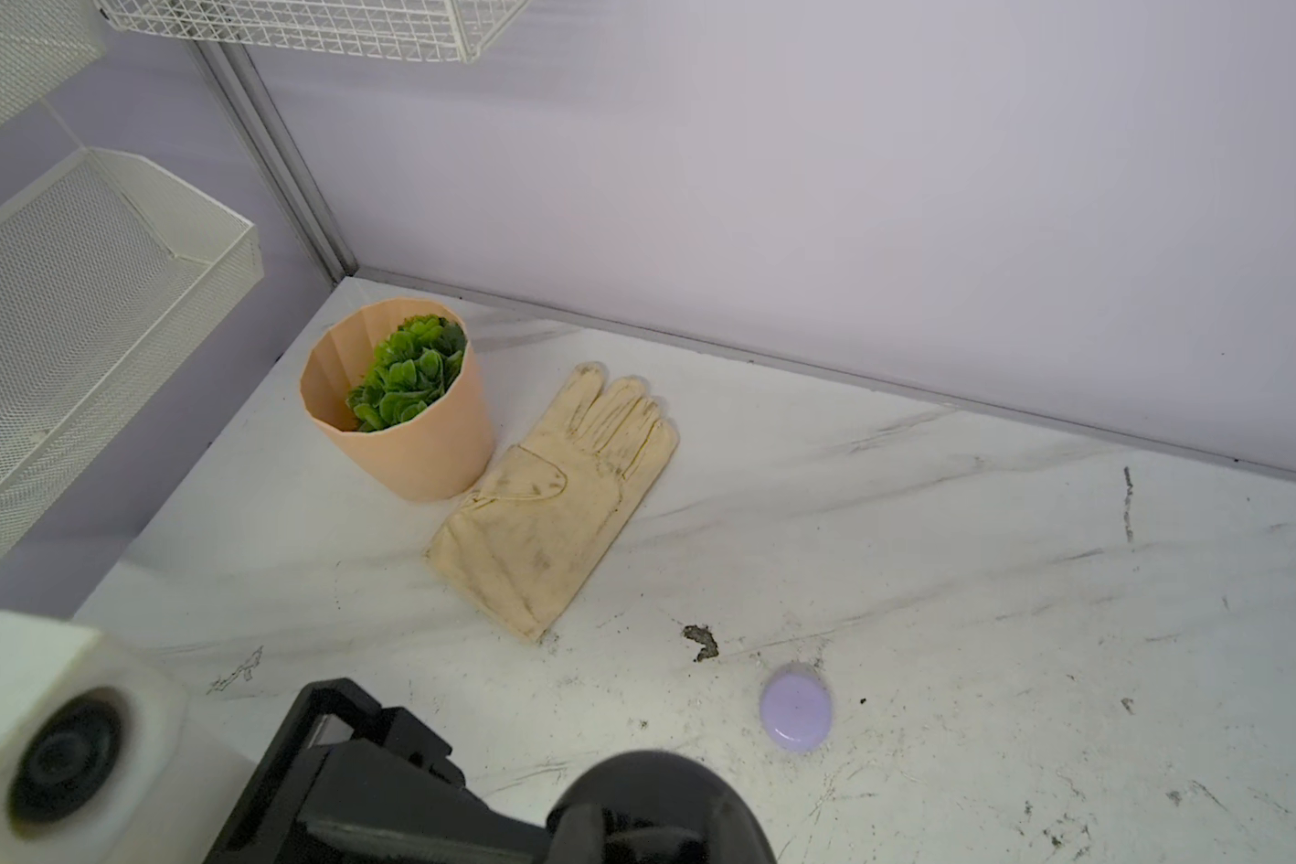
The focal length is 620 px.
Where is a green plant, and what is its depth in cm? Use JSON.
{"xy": [418, 359], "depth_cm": 48.3}
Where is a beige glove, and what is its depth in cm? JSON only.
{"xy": [522, 542], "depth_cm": 53.0}
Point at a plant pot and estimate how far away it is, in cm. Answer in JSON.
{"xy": [430, 454], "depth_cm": 49.5}
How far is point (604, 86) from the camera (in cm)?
48.8
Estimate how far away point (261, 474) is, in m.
0.59
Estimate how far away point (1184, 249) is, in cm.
43.0
